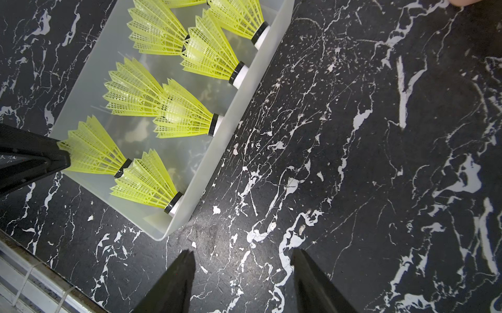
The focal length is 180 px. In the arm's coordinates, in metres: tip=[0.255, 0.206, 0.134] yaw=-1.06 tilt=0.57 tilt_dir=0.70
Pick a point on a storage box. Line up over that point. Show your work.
Storage box: pixel (190, 155)
Going straight down, the gripper lands at: (256, 212)
Gap right in the image: about -0.086 m
Gap up in the image: about 0.066 m
Image right, in the arm's axes = (cos(yaw), sin(yaw)) = (cos(-1.06), sin(-1.06)) = (0.489, -0.872)
Image up, in the arm's axes = (-sin(yaw), cos(yaw)) = (0.872, 0.489)
Move = gap right * image right + gap up * image up = -0.086 * (0.489, -0.872) + 0.066 * (0.872, 0.489) = (0.015, 0.107) m
Target = tip + move = (0.255, 0.206) + (0.015, 0.107) = (0.270, 0.313) m
Distance to move = sqrt(0.015^2 + 0.107^2) = 0.108 m
Lined up before the move (within 0.02 m)? 0.108 >= 0.02, so no
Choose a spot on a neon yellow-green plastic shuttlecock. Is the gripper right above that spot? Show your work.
Neon yellow-green plastic shuttlecock: pixel (159, 34)
Going straight down, the gripper lands at: (256, 212)
Gap right in the image: about -0.106 m
Gap up in the image: about 0.191 m
Image right, in the arm's axes = (cos(yaw), sin(yaw)) = (cos(-1.06), sin(-1.06)) = (0.489, -0.872)
Image up, in the arm's axes = (-sin(yaw), cos(yaw)) = (0.872, 0.489)
Move = gap right * image right + gap up * image up = -0.106 * (0.489, -0.872) + 0.191 * (0.872, 0.489) = (0.115, 0.186) m
Target = tip + move = (0.255, 0.206) + (0.115, 0.186) = (0.370, 0.392) m
Distance to move = sqrt(0.115^2 + 0.186^2) = 0.219 m
Lined up (within 0.02 m)? 0.219 >= 0.02, so no
